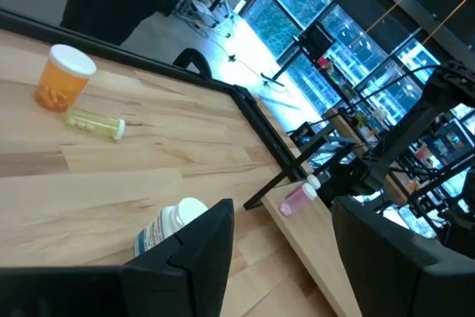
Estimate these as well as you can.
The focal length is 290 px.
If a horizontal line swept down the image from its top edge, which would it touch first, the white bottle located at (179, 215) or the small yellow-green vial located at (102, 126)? The small yellow-green vial
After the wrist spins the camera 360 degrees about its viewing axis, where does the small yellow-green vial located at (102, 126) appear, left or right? Left
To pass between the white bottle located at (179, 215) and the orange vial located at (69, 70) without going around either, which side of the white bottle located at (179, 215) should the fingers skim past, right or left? Left
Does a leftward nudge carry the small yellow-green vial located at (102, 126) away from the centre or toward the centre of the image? Away from the centre
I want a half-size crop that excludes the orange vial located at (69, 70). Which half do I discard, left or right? Left
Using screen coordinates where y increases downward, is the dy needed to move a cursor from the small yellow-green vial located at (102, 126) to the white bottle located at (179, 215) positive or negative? Positive
